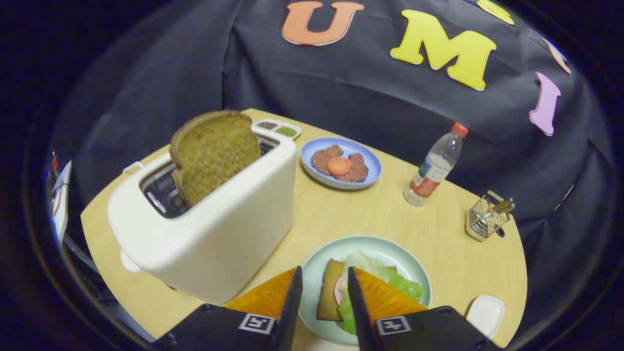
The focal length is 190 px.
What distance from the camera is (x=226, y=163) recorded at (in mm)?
161

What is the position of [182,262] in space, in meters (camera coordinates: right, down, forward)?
(-0.091, 0.065, 0.093)

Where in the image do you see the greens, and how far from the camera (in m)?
(402, 283), 0.191 m

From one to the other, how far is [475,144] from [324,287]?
724 millimetres

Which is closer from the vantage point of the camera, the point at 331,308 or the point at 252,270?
the point at 331,308

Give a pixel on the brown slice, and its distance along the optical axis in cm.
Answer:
(214, 151), 15.0 cm

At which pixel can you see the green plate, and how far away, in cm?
[408,255], 24.3 cm

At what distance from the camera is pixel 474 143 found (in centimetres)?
50.1

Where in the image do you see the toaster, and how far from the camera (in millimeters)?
(224, 232), 131 millimeters

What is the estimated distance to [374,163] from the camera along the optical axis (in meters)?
0.480

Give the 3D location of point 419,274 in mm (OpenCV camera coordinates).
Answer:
(161, 171, 216)

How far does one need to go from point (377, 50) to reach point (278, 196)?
26.04 inches

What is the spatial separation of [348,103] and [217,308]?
0.724 m

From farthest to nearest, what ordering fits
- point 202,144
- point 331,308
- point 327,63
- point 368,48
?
point 327,63 > point 368,48 > point 331,308 > point 202,144

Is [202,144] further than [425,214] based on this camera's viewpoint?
No

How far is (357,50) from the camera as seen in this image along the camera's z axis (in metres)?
0.523

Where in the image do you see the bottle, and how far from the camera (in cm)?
(435, 165), 32.7 cm

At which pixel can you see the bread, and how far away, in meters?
(331, 292), 0.195 meters

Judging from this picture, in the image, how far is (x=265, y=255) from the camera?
0.230m

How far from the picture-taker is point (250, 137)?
0.180 m

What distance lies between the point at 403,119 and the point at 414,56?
0.286 meters

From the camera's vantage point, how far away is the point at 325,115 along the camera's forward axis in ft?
2.329

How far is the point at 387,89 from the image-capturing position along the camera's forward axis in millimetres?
567
